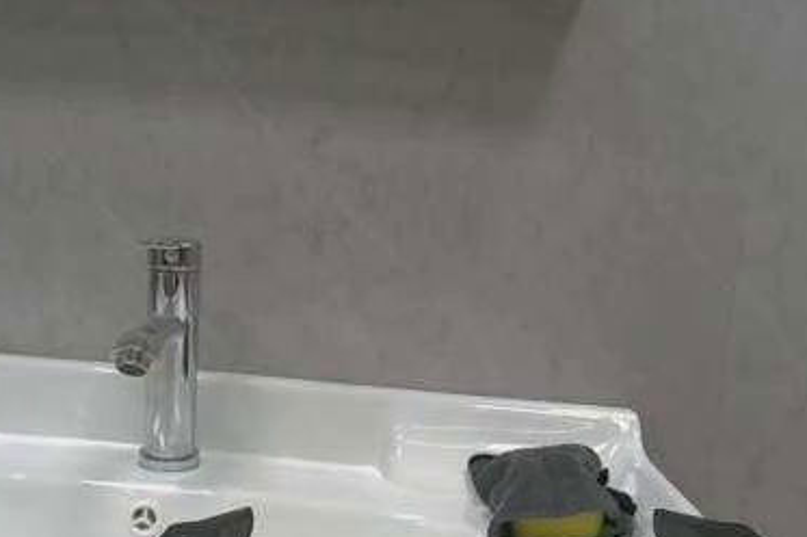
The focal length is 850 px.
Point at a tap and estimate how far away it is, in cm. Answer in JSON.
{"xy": [176, 260], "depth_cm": 66.8}
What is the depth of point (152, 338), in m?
0.617
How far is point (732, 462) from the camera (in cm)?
78.8
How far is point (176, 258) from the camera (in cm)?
66.8
